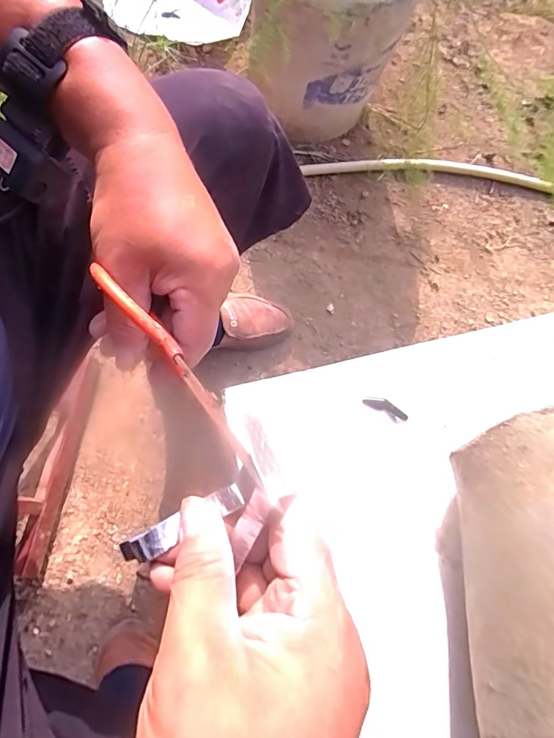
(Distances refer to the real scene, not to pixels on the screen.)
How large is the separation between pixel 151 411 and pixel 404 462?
0.45m

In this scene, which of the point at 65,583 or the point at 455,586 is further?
the point at 65,583

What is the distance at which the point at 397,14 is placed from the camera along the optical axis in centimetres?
59.2

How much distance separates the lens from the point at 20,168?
225 mm

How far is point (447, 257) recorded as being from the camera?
34.15 inches

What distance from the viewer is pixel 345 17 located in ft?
1.91

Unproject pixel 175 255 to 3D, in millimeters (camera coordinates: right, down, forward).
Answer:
(-52, -58, 210)

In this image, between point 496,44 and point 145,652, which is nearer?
point 145,652

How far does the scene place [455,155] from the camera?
35.49 inches

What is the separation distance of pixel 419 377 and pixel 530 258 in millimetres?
643

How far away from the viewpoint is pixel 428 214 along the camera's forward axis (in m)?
0.88

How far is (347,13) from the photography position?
22.56 inches

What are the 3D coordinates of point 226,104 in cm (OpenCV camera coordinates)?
(-4.2, -22.0, 32.4)

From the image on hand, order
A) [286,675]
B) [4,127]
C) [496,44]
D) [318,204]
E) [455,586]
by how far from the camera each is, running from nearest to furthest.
1. [286,675]
2. [4,127]
3. [455,586]
4. [318,204]
5. [496,44]

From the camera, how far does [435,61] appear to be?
955 millimetres

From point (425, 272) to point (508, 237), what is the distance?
0.20 meters

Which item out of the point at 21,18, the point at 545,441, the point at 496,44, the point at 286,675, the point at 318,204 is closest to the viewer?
the point at 286,675

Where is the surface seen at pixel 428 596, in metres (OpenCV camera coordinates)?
(0.107, 0.159, 0.380)

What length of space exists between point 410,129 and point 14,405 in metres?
0.95

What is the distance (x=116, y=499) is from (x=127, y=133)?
2.029 ft

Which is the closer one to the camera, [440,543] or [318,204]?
[440,543]

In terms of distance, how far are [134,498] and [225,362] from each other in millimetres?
252

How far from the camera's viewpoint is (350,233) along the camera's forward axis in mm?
853
